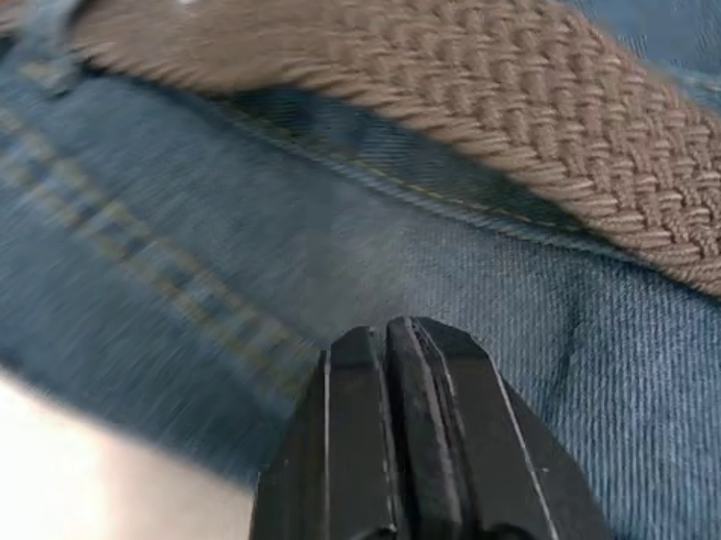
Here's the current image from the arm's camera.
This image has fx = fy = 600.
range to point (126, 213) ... 4.2 inches
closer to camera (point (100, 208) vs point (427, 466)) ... point (427, 466)
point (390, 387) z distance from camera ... 2.9 inches
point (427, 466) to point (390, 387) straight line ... 0.5 inches
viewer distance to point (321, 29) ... 3.8 inches
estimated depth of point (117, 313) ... 4.0 inches
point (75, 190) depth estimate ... 4.2 inches
